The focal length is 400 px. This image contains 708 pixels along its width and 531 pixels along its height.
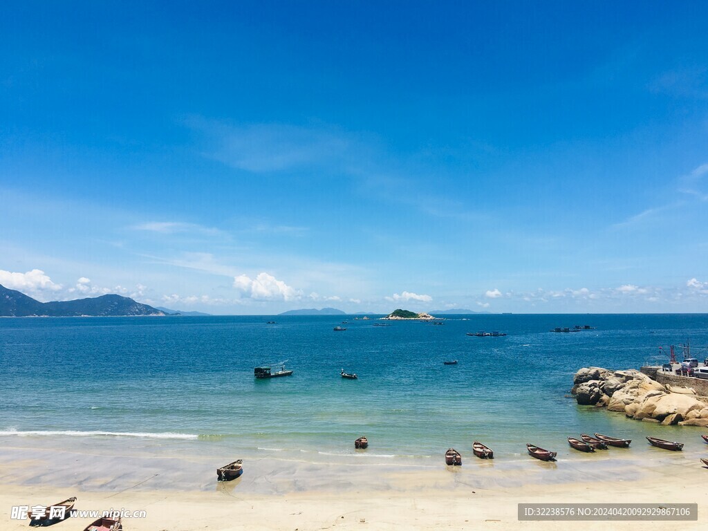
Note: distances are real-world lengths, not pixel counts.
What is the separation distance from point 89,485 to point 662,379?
6844 cm

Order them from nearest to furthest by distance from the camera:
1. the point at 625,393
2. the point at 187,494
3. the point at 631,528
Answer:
the point at 631,528 → the point at 187,494 → the point at 625,393

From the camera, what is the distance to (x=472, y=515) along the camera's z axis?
78.1 ft

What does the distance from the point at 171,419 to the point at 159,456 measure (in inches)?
486

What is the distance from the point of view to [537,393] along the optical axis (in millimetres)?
60000

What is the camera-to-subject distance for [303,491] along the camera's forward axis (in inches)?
1101

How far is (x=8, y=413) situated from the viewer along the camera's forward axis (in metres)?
48.8

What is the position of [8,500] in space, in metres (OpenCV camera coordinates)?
(-22.66, 15.45, 26.06)

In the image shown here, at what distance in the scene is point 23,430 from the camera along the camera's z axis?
4234 cm

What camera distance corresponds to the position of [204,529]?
2219 centimetres

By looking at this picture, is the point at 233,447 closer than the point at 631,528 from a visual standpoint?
No

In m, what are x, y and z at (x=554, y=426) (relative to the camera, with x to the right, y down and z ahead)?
(21.70, 17.50, 43.06)

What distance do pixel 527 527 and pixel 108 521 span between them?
75.7ft

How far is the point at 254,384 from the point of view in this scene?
67.8m

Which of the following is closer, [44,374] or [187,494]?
[187,494]

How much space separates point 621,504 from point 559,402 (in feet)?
107

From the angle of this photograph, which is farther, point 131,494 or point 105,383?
point 105,383

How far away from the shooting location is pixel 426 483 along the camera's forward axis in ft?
94.7

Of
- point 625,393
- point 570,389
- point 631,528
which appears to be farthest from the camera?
point 570,389

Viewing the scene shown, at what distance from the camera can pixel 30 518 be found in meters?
22.5

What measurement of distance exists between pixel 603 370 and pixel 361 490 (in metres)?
47.0

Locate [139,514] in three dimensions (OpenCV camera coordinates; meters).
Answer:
(-12.99, 15.04, 24.03)

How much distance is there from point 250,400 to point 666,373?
58642 millimetres
